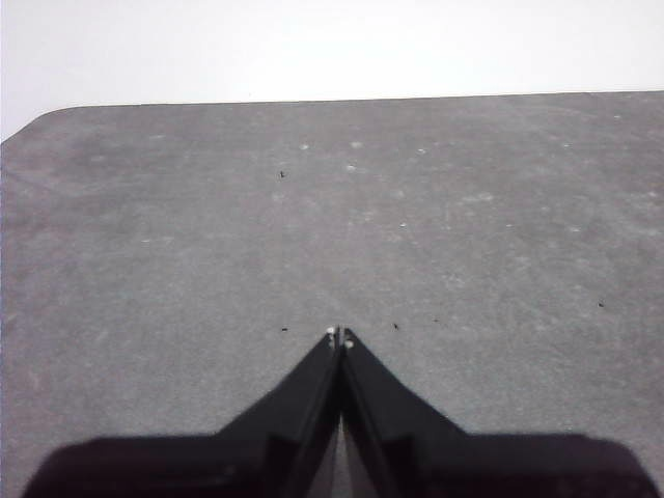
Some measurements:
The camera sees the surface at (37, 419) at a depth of 249 millimetres.
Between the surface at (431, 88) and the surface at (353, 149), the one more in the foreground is the surface at (353, 149).
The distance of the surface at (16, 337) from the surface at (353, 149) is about 394 millimetres.
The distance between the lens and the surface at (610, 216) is 438 millimetres.
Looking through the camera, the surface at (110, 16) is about 644 millimetres away.
